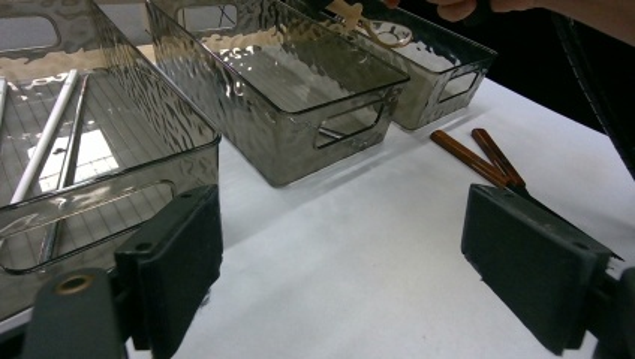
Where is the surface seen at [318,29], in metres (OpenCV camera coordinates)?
(0.001, -0.176, 0.378)

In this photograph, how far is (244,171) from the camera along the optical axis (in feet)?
0.95

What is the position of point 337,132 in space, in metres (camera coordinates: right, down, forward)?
(0.021, -0.050, 0.342)

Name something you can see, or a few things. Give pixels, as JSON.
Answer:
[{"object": "beige utensil", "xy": [360, 17]}]

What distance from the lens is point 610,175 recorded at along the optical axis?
1.290ft

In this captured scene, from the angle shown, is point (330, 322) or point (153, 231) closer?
point (153, 231)

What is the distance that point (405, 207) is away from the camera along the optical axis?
29.2 centimetres

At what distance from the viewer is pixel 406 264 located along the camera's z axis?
24.8cm

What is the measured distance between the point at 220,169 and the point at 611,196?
1.387 feet

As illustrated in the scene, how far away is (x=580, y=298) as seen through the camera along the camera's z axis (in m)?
0.06

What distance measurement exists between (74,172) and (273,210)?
156 millimetres

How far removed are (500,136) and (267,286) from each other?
359 mm

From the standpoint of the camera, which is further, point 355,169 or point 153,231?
point 355,169

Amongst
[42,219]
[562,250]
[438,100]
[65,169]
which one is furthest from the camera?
[438,100]

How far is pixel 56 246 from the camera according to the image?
0.20 metres

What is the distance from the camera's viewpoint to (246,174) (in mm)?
287

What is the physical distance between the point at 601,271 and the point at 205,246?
8.6 centimetres

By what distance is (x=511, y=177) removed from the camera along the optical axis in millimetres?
337
